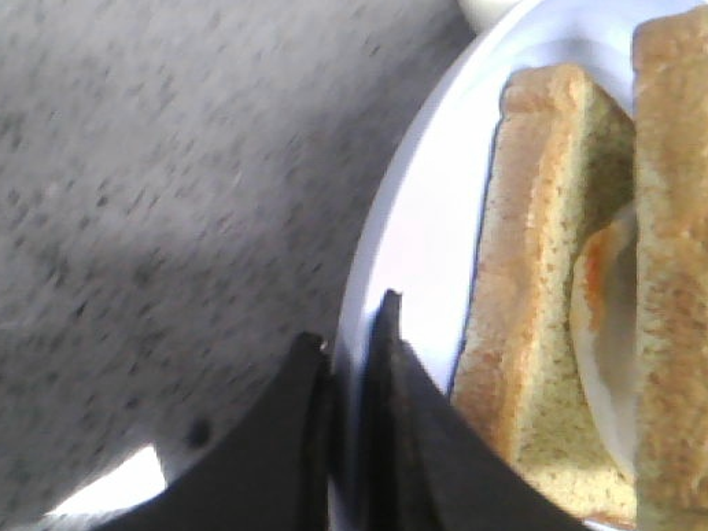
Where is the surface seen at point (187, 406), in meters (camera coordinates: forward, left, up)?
(0.184, 0.045, -0.038)

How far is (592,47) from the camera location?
201mm

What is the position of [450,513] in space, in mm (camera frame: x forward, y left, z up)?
(71, -10, -25)

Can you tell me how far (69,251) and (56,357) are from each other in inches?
1.04

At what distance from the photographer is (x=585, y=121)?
0.597ft

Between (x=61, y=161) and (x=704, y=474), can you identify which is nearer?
(x=704, y=474)

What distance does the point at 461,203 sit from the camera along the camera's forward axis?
0.178 m

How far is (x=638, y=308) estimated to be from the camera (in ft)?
0.520

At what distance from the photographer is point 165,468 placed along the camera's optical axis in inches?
7.11

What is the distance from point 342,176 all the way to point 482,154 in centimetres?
4.7

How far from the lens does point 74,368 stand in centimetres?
17.2

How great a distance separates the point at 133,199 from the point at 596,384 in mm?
131

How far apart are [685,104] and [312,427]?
124 mm

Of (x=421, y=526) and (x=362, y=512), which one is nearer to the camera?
(x=421, y=526)

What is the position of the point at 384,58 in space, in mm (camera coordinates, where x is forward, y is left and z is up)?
(221, -10, 69)

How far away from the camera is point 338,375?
121 millimetres

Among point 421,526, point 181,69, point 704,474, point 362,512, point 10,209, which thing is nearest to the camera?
point 421,526

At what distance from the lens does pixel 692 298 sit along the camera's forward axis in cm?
15.1

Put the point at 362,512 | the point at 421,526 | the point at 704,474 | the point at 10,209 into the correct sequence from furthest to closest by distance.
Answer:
the point at 10,209
the point at 704,474
the point at 362,512
the point at 421,526

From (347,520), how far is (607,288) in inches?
3.85

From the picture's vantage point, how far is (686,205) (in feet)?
0.512

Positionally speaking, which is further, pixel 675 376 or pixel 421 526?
pixel 675 376

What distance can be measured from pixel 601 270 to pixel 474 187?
0.131ft
